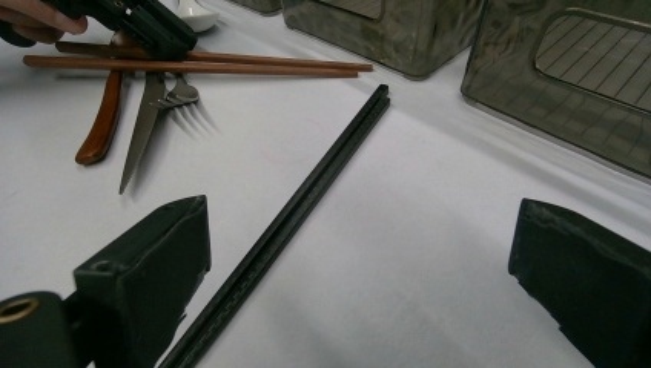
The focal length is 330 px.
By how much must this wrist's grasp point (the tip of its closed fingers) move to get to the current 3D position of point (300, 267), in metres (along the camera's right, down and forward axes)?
(-0.020, 0.030, 0.032)

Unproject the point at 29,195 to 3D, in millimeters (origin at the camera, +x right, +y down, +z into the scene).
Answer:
(-169, 7, 189)

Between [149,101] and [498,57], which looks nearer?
[498,57]

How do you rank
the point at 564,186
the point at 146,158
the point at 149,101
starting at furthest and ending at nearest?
1. the point at 149,101
2. the point at 146,158
3. the point at 564,186

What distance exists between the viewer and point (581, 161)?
0.549ft

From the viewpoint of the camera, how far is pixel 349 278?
13.9 cm

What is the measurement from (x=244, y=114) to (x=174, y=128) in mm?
47

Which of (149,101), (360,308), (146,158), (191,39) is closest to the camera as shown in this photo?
(360,308)

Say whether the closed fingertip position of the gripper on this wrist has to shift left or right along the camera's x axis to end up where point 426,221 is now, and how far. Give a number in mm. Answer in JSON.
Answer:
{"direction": "right", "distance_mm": 37}

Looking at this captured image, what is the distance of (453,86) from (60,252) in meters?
0.24

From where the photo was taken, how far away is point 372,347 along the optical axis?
0.396 feet

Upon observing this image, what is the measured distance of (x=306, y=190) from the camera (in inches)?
6.63

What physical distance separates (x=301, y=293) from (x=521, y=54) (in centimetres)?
15.6

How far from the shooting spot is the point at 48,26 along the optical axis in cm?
25.2

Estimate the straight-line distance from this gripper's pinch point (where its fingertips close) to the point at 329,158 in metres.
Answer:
0.07

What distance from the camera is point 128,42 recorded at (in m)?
0.27

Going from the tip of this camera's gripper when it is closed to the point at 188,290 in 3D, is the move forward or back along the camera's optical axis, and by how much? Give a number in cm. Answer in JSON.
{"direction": "back", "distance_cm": 3.3}

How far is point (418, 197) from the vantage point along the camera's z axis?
163 millimetres

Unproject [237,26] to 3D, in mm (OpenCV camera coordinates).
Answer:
(-82, -146, 308)

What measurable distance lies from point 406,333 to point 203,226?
0.09m

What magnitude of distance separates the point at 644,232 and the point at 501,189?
0.183ft

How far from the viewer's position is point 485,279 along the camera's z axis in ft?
0.43

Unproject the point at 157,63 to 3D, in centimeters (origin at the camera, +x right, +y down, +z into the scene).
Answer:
(-12.4, -8.9, 24.6)

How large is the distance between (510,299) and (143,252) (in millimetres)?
127

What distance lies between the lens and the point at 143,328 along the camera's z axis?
63 mm

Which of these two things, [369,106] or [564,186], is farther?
[369,106]

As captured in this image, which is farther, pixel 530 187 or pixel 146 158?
pixel 146 158
